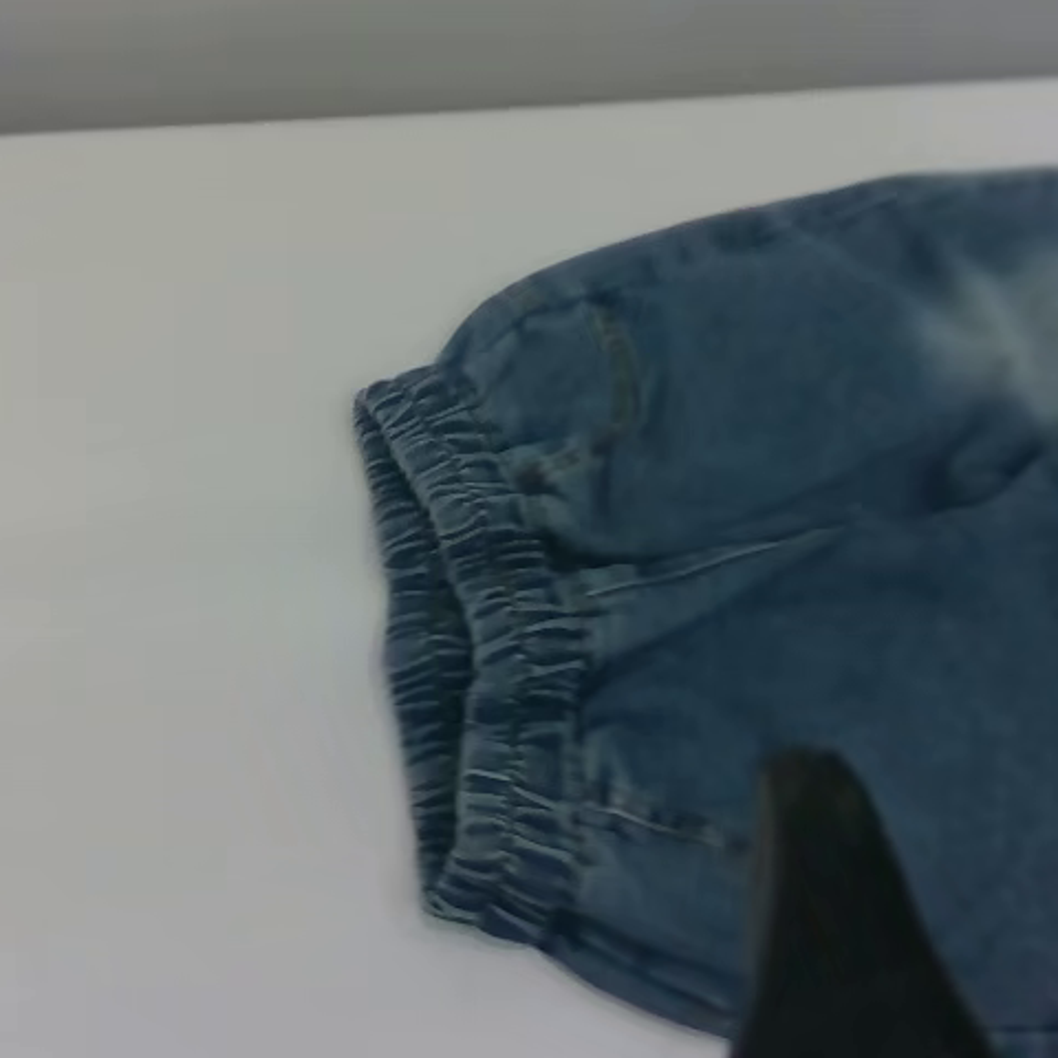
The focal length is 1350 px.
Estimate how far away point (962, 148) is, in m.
0.703
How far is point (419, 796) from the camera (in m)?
0.475
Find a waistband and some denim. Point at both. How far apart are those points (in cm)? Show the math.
Waistband: at (488, 660), depth ≈ 48.4 cm
Denim: at (840, 472), depth ≈ 55.8 cm
Difference across the image ≈ 16.0 cm
Depth difference = 55.8 - 48.4 = 7.4 cm
Straight-line distance = √(difference across the image² + depth difference²) = √(16.0² + 7.4²) = 17.6 cm
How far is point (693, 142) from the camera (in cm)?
68.9
